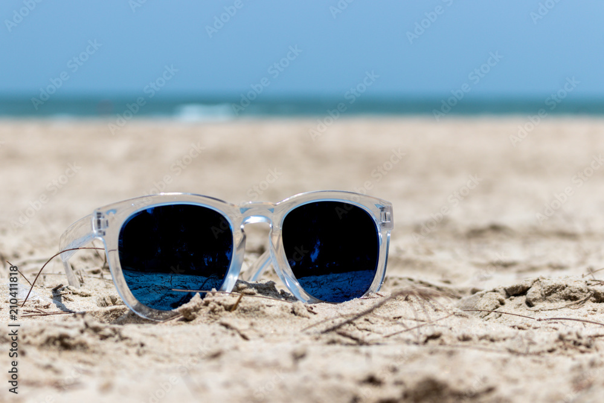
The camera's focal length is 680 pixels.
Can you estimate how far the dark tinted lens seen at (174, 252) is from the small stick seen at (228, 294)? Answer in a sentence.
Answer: distance from the small stick seen at (228, 294) to the dark tinted lens seen at (174, 252) is roughly 3.1 cm
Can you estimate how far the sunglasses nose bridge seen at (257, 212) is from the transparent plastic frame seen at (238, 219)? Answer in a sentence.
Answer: distance from the transparent plastic frame seen at (238, 219) to the sunglasses nose bridge seen at (257, 212) is roughly 0.9 cm
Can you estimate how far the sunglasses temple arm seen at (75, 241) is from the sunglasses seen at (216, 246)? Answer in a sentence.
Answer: distance from the sunglasses seen at (216, 246) to the sunglasses temple arm seen at (75, 241) is roughly 6.3 cm
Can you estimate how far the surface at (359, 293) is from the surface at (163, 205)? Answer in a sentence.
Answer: distance from the surface at (163, 205) to the surface at (359, 293) is roughly 9.8 cm
